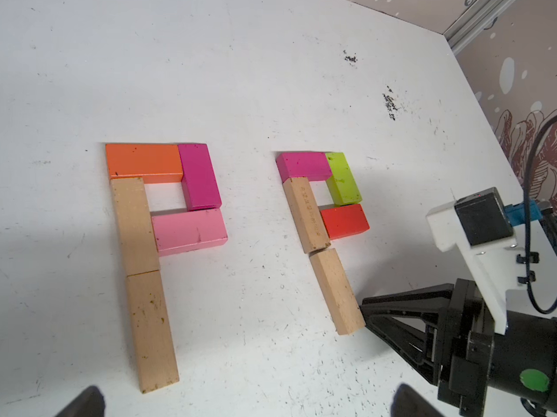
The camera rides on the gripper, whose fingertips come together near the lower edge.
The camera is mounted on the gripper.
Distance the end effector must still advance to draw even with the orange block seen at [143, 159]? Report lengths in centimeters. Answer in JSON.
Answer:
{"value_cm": 18.7}
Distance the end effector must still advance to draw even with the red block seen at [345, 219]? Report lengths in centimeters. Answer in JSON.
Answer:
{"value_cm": 23.0}
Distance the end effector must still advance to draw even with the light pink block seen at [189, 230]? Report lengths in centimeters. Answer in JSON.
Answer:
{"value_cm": 15.7}
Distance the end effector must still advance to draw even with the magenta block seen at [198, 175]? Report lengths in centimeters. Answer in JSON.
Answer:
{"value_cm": 19.7}
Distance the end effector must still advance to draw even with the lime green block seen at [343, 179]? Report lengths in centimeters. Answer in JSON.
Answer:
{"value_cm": 26.6}
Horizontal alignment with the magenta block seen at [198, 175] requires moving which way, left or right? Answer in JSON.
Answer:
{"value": "left"}
